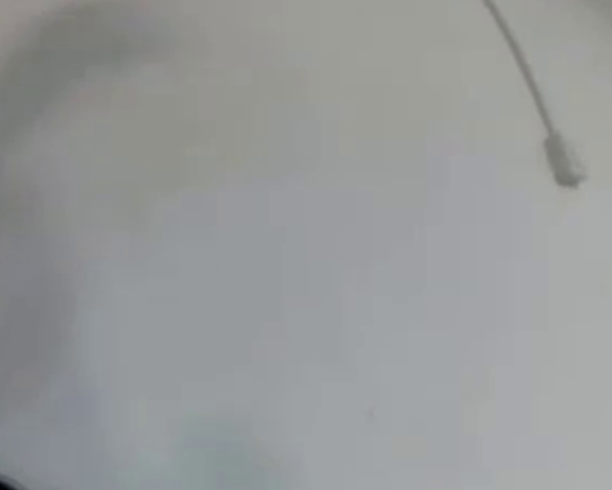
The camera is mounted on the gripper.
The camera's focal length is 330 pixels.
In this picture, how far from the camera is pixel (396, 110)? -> Close to 55.5 centimetres.
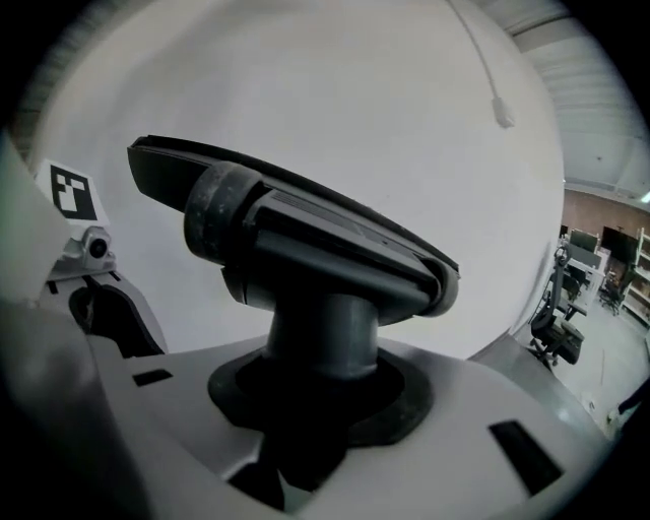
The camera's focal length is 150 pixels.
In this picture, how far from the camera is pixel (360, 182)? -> Close to 32.9 centimetres.
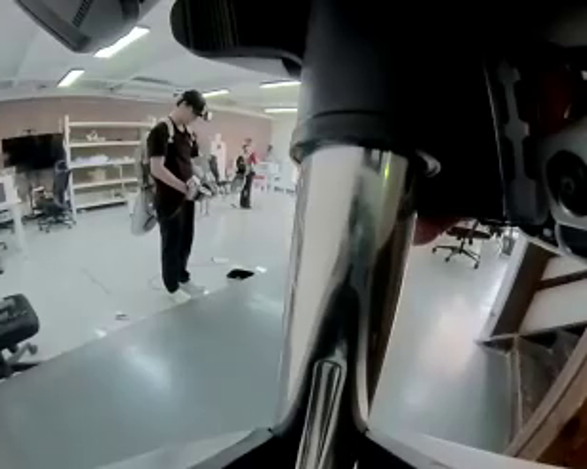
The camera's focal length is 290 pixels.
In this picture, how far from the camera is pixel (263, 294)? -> Close to 220.1 centimetres.
